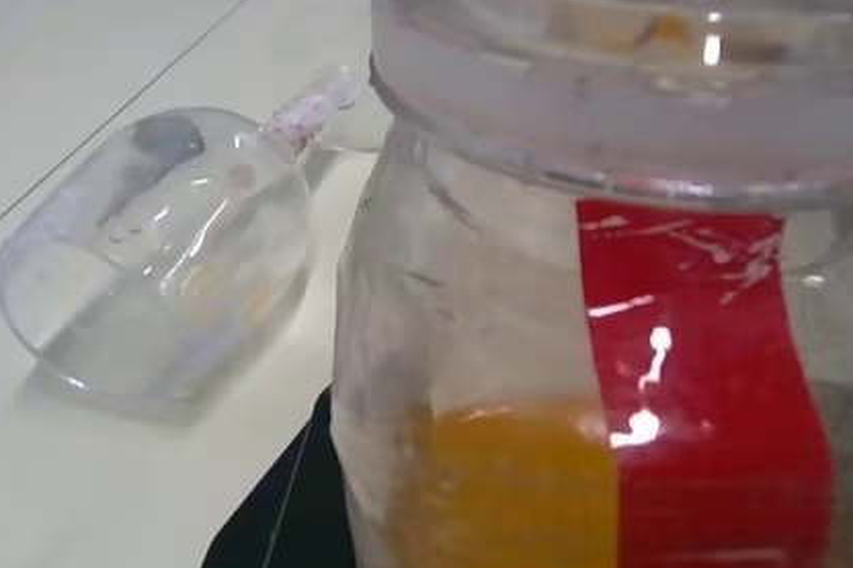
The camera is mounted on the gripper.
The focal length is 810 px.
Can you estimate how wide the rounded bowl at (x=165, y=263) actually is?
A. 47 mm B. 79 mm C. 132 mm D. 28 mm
B. 79 mm
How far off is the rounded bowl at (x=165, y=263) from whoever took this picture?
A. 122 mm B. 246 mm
B. 246 mm
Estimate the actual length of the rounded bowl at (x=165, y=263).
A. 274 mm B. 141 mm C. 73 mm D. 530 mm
B. 141 mm
